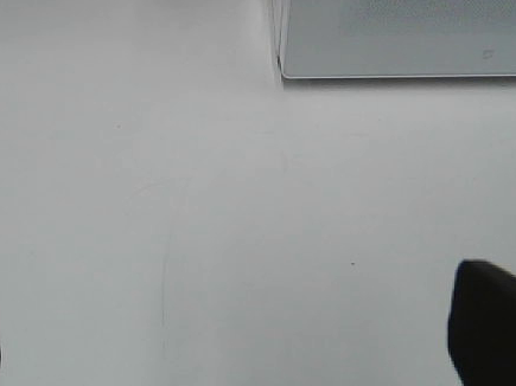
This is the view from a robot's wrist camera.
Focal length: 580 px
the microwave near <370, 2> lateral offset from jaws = Right by 12.0 cm
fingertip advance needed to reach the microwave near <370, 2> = 38.1 cm
